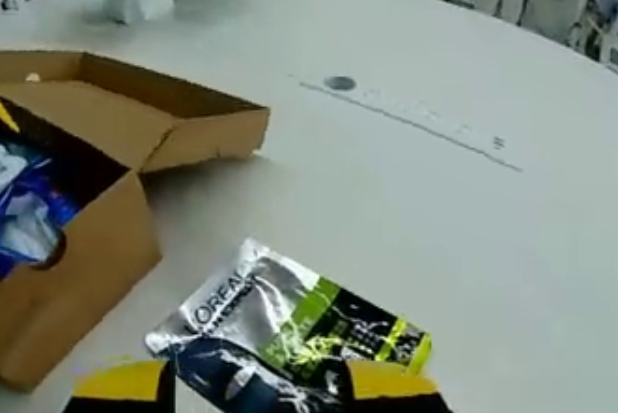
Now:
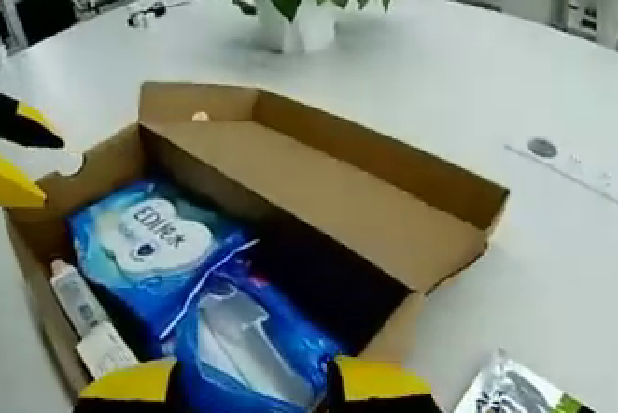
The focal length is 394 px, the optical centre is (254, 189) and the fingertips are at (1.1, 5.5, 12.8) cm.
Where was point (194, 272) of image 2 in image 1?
[5, 187]
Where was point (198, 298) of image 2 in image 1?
[7, 204]
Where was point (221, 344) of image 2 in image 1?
[17, 233]
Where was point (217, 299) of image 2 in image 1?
[20, 203]
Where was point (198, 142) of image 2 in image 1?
[23, 95]
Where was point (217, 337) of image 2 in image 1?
[22, 233]
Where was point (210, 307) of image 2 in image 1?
[19, 213]
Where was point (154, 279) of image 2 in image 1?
out of view
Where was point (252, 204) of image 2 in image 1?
[46, 131]
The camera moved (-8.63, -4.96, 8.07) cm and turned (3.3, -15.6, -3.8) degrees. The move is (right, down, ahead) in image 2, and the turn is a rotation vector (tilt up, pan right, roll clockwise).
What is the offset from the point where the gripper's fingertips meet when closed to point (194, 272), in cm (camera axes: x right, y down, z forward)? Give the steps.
Match in image 1: (5, 187)
Lens distortion: noticeable, but triangulation still works here
With the camera's turn undone = (5, 187) rotated by (-3.3, 15.6, 3.8) degrees = (136, 197)
Shift in y = 197 - 272 = -75 px
Pixels from centre = 197 - 189 = 8 px
Depth = (focal length · move down - pixels from centre · move ahead) / shift = (394 · (-4.96) - 8 · 8.07) / (-75) = (-1954.24 - 64.56) / (-75) = -2018.8 / (-75) = 26.9 cm
Right of the camera ≈ -4.2 cm
Down from the camera ≈ 5.8 cm
From the fingertips = (right, down, depth) - fingertips = (-4.2, 5.8, 26.9) - (1.1, 5.5, 12.8) = (-5.3, 0.3, 14.1) cm
Between the fingers? no
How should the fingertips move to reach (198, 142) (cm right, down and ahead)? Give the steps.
Match in image 1: (23, 95)
Lens distortion: too large to triangulate
Estimated depth ≈ 33.2 cm
Right of the camera = (x - centre x) · depth / focal length = (198 - 254) · 33.2 / 394 = -4.7 cm
Down from the camera = (y - centre y) · depth / focal length = (142 - 189) · 33.2 / 394 = -4.0 cm
From the fingertips = (right, down, depth) - fingertips = (-4.7, -4.0, 33.2) - (1.1, 5.5, 12.8) = (-5.8, -9.5, 20.4) cm
Between the fingers? no
